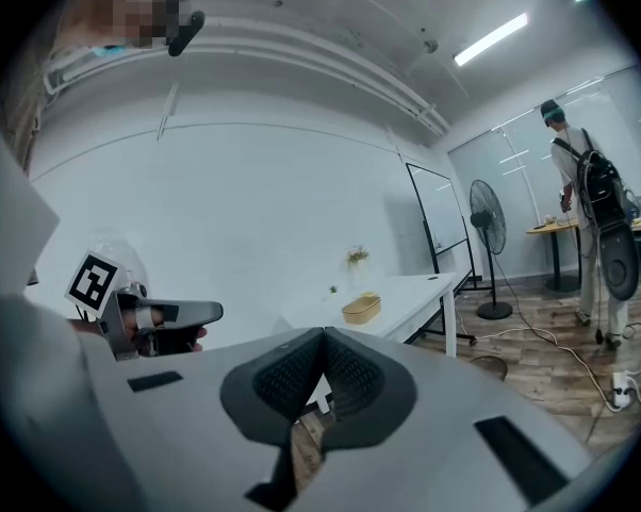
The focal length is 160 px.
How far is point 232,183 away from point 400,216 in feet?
5.13

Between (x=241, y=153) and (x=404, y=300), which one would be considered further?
(x=241, y=153)

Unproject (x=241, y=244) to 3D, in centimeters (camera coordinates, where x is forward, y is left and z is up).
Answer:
(88.5, 45.9, 6.4)

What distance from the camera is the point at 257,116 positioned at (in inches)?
39.43

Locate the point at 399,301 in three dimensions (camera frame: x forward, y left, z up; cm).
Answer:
(68.2, -35.9, -21.3)

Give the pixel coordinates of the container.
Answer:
(361, 310)

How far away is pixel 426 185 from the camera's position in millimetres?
1387

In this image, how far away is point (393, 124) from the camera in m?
1.97

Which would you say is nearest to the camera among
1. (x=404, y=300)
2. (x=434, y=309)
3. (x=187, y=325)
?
(x=187, y=325)

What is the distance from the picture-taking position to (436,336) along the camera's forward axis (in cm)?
133.9

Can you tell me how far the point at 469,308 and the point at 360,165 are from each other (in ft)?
7.04

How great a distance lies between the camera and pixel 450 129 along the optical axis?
1921 mm

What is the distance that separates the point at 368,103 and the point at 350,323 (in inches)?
113.74

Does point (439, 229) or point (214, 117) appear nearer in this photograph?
point (214, 117)

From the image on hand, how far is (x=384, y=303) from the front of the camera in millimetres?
711

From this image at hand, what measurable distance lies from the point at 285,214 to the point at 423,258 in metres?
1.57

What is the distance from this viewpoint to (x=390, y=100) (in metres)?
1.40

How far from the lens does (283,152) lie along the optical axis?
1.07 m
